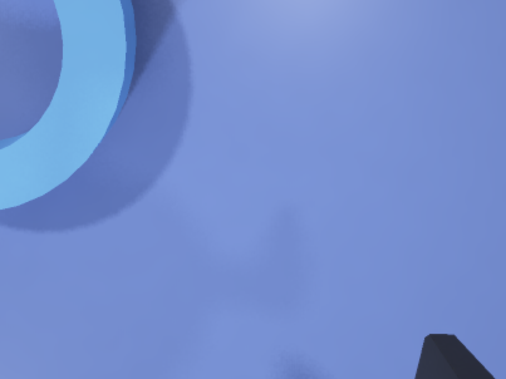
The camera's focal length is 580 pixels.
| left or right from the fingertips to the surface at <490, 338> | right |
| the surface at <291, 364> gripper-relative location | right: 5.1cm / down: 8.6cm / forward: 9.7cm |
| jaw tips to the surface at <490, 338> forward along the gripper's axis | 9.3cm |
